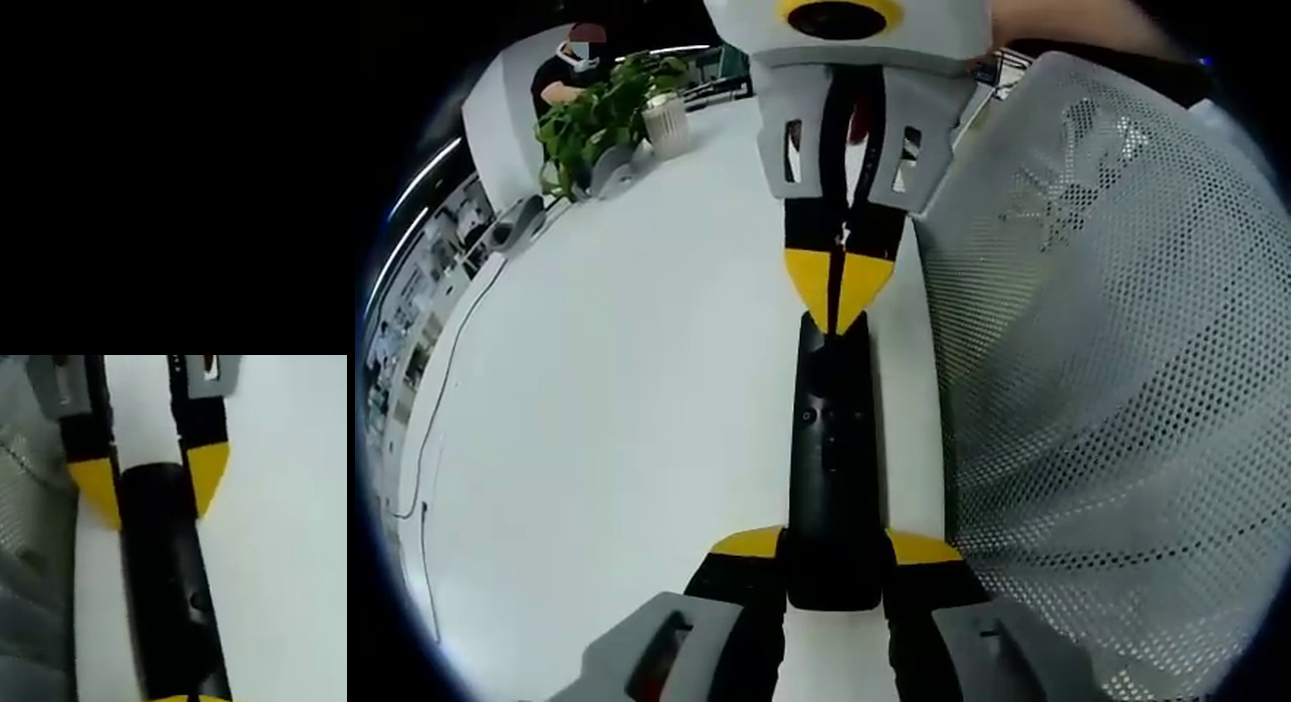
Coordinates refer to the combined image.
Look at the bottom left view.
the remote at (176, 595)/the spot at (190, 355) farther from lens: the remote at (176, 595)
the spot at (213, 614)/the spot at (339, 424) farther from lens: the spot at (339, 424)
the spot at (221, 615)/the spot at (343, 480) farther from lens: the spot at (343, 480)
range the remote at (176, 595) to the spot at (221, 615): 28 millimeters
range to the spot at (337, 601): 150 millimeters
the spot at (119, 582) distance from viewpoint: 158 millimeters
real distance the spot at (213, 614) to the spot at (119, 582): 53 millimeters
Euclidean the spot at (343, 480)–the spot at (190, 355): 141 millimeters
